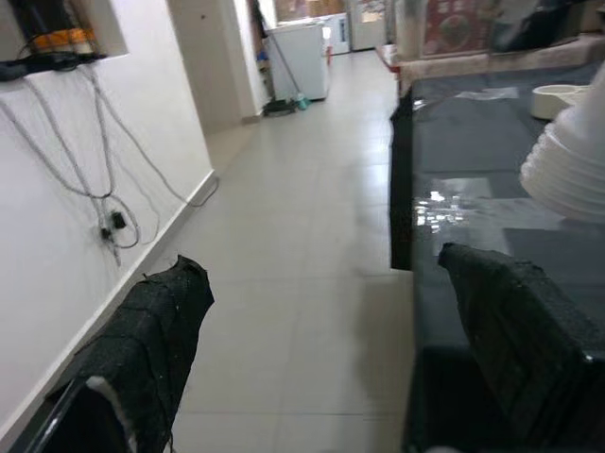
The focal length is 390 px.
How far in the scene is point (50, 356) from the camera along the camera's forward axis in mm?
1021

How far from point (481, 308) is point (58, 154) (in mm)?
1250

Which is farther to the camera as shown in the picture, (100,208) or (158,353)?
(100,208)

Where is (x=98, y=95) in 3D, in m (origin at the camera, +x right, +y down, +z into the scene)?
(-0.678, -0.444, 1.236)

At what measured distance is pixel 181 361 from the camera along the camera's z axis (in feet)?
0.269

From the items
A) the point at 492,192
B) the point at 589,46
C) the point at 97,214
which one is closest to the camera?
the point at 492,192

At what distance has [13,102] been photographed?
3.095 ft

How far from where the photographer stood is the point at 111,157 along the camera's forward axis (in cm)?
128.5

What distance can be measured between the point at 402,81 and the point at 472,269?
1.097m

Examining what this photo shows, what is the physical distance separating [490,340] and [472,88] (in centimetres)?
99.9

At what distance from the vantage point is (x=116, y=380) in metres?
0.061

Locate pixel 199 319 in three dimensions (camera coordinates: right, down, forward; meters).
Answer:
(-0.027, 0.022, 0.095)

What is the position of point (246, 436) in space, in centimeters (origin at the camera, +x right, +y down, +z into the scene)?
(-13.8, 46.1, 86.6)

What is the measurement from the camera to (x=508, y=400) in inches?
2.92

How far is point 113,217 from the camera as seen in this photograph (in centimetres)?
127.8

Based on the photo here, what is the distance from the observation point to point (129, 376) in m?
0.064

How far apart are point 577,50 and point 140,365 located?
1.290m

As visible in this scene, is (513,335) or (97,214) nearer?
(513,335)

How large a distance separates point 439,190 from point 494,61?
2.465ft

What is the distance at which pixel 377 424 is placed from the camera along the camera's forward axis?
85.0 cm

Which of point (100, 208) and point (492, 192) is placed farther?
point (100, 208)

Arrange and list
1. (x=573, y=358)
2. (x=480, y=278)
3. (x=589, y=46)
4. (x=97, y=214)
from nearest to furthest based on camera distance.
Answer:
(x=573, y=358), (x=480, y=278), (x=589, y=46), (x=97, y=214)
